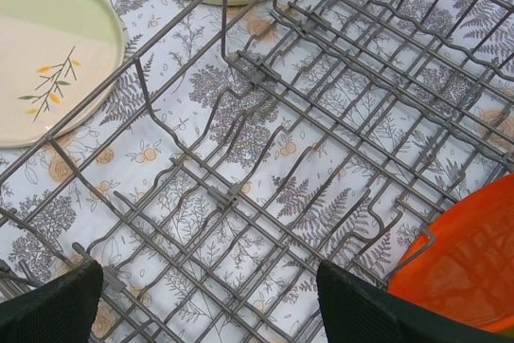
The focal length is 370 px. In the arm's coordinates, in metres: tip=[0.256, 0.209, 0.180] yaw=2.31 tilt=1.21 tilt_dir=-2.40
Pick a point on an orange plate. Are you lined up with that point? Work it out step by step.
Orange plate: at (467, 263)
Going straight down, the gripper lands at: (211, 311)
Error right in the picture ≈ 0.188 m
Error up in the picture ≈ 0.030 m
Picture right, in the arm's axes = (cos(yaw), sin(yaw)) = (cos(2.31), sin(2.31)) = (-0.674, 0.739)
Picture up, in the arm's axes = (-sin(yaw), cos(yaw)) = (-0.739, -0.674)
Move = error right × picture right + error up × picture up = 0.188 × (-0.674, 0.739) + 0.030 × (-0.739, -0.674) = (-0.149, 0.119) m
Target = tip + move = (0.256, 0.209) + (-0.149, 0.119) = (0.107, 0.328) m
Length of the move = √((-0.149)² + 0.119²) = 0.191 m
Lined up (within 0.02 m)? 0.191 ≥ 0.02, so no
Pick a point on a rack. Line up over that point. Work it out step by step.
Rack: at (286, 179)
Going straight down, the gripper lands at: (211, 311)
Error right in the picture ≈ 0.067 m
Error up in the picture ≈ 0.115 m
Picture right, in the arm's axes = (cos(yaw), sin(yaw)) = (cos(2.31), sin(2.31)) = (-0.674, 0.739)
Picture up, in the arm's axes = (-sin(yaw), cos(yaw)) = (-0.739, -0.674)
Move = error right × picture right + error up × picture up = 0.067 × (-0.674, 0.739) + 0.115 × (-0.739, -0.674) = (-0.130, -0.028) m
Target = tip + move = (0.256, 0.209) + (-0.130, -0.028) = (0.126, 0.181) m
Length of the move = √((-0.130)² + (-0.028)²) = 0.133 m
Lined up before moving (within 0.02 m)? 0.133 ≥ 0.02, so no
